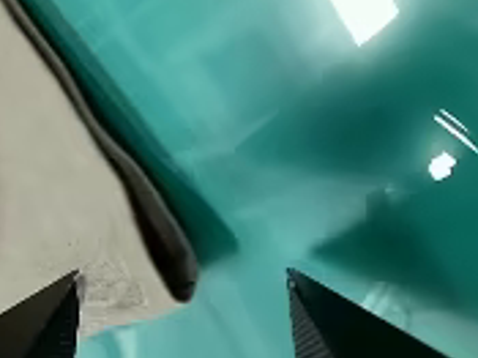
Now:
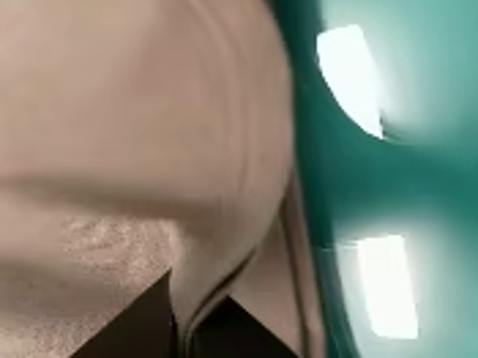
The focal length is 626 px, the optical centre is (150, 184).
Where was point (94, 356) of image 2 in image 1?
on the gripper
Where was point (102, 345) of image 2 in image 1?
on the gripper
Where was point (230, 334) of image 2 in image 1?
on the gripper
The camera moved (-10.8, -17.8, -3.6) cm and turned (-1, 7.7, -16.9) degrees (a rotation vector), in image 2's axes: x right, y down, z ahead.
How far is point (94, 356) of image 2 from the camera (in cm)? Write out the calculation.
In image 1: it moves with the camera, so can't triangulate
Estimated depth ≈ 13.6 cm
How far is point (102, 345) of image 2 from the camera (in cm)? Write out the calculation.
In image 1: it moves with the camera, so can't triangulate
Estimated depth ≈ 14.2 cm
